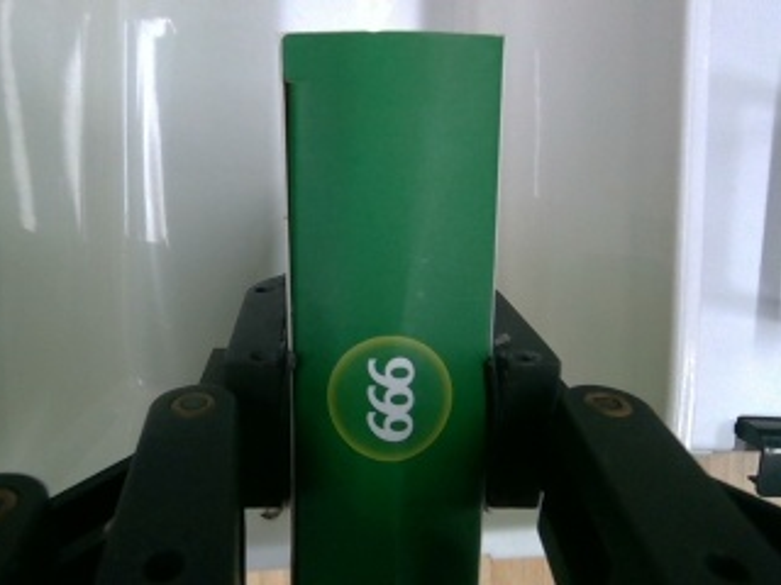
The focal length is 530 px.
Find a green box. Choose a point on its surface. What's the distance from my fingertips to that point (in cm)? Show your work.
Where the fingertips would meet: pixel (368, 322), depth ~ 11.2 cm
Green box: pixel (394, 91), depth ~ 6.8 cm
Ahead = object depth - fingertip depth = 6.8 - 11.2 = -4.4 cm
Right of the fingertips ~ 0.0 cm
Down from the fingertips ~ -3.2 cm
Straight-line distance = sqrt(ahead**2 + right**2 + down**2) = sqrt((-4.4)**2 + 0.0**2 + (-3.2)**2) = 5.4 cm
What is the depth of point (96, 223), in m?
0.227
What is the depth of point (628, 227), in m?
0.245
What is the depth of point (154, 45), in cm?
22.8
